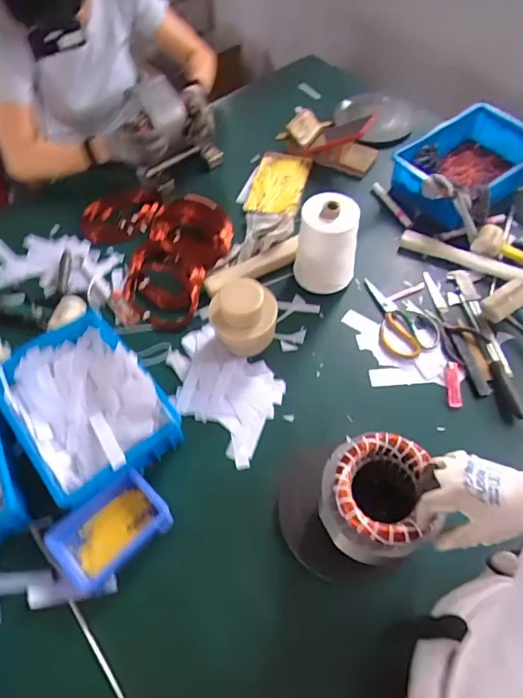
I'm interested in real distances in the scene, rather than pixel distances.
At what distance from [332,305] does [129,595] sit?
594mm

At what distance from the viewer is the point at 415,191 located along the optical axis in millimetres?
1022

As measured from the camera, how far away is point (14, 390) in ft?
2.547

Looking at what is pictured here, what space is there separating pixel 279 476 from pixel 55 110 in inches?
43.88

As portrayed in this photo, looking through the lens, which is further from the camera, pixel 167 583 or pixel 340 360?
pixel 340 360

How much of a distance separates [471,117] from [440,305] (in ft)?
1.966

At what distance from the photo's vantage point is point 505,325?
0.867 m

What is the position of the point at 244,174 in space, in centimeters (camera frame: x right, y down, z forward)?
(-5.7, -58.0, 157.6)

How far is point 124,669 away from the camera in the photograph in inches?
25.86

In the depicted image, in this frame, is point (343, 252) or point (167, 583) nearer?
point (167, 583)

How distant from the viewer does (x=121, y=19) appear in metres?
1.148

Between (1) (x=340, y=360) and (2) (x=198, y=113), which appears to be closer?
(1) (x=340, y=360)

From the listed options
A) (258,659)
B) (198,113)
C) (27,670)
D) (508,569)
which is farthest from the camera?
(198,113)

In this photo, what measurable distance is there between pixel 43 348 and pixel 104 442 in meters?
0.211

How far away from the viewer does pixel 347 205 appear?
0.811m

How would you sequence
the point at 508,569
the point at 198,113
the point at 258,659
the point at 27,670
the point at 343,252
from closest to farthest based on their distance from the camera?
the point at 508,569
the point at 27,670
the point at 258,659
the point at 343,252
the point at 198,113

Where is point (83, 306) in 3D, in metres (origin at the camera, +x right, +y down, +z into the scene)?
(-0.331, -0.080, 0.882)

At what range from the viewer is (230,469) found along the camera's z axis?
30.55 inches

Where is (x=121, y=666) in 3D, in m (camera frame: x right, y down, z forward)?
(-0.195, 0.441, 0.658)

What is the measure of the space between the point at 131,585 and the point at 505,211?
102.2 centimetres

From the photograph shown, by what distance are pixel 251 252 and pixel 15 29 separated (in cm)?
61.8

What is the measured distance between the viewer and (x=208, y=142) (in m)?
1.109

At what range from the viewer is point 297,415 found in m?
0.792
